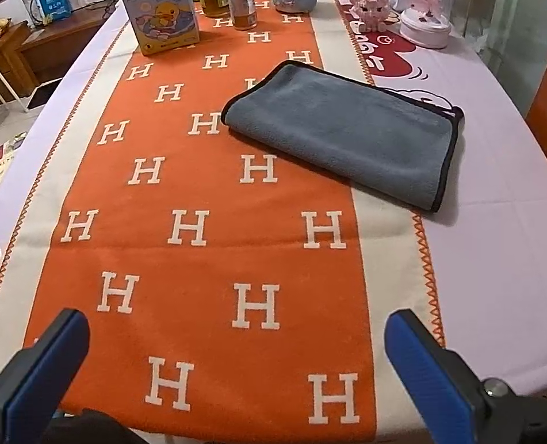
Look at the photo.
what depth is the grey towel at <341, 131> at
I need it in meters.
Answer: 0.439 meters.
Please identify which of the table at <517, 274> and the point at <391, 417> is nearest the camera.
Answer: The point at <391, 417>.
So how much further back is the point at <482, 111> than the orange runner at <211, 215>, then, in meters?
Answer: 0.077 meters.
